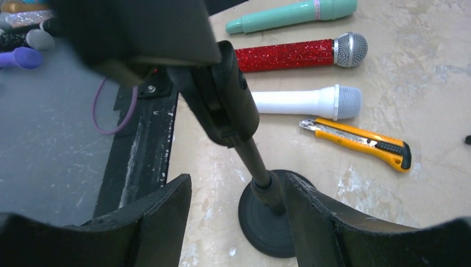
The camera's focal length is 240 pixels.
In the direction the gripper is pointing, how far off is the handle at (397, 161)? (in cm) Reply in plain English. To be level with the handle at (397, 161), the gripper must still advance 9.7 cm.
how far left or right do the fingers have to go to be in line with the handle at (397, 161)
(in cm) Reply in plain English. The off-center distance of the handle at (397, 161) from the gripper centerline is 19.7 cm right.
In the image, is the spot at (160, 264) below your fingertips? Yes.
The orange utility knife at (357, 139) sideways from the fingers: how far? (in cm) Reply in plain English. Seen from the wrist camera, the orange utility knife at (357, 139) is offset from the fingertips by 15.8 cm right.
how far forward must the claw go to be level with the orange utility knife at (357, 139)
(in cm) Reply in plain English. Depth-wise, along the approach, the orange utility knife at (357, 139) lies in front of the fingers by 13.3 cm.
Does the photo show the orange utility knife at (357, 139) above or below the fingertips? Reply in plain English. The orange utility knife at (357, 139) appears above the fingertips in the photo.
